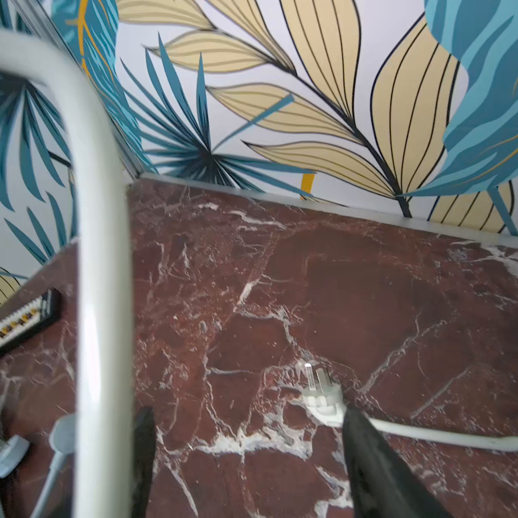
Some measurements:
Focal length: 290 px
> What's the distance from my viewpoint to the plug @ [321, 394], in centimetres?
It's about 25.0 centimetres away.
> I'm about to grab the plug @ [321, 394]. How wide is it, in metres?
I'd estimate 0.034 metres.
